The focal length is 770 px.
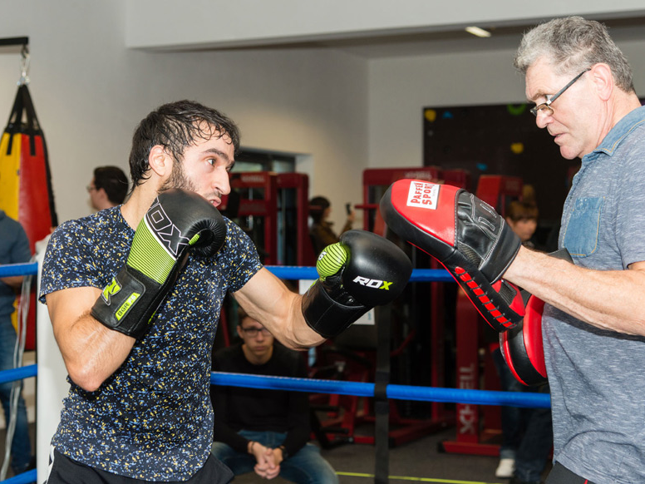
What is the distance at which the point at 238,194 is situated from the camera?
484 centimetres

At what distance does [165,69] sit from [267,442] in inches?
155

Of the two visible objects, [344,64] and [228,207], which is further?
[344,64]

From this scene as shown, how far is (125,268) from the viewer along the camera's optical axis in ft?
4.46

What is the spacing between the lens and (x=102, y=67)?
5.54 meters

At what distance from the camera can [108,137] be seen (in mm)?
5607

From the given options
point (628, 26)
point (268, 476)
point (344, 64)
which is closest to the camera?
point (268, 476)

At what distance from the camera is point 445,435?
15.6ft

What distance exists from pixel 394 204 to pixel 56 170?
4.31 meters

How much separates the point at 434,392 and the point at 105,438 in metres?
0.96

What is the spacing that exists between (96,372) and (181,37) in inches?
186

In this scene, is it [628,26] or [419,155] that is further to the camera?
[419,155]

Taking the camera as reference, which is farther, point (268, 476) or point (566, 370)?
point (268, 476)

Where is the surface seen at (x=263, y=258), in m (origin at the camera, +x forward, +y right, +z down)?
(4.59, -0.35, 0.10)

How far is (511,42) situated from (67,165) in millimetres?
5158

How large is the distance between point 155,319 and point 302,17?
171 inches

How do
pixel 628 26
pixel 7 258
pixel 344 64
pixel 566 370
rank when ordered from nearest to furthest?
pixel 566 370 → pixel 7 258 → pixel 628 26 → pixel 344 64

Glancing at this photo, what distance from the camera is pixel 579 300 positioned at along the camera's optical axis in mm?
1202

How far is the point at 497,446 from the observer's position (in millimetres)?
4288

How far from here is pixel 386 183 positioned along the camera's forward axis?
4988 mm

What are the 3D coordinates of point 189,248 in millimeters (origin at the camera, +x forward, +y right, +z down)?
(1374, -236, 11)

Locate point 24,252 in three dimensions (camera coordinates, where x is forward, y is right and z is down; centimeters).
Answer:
(390, -151, 5)

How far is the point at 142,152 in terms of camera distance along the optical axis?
1635 mm
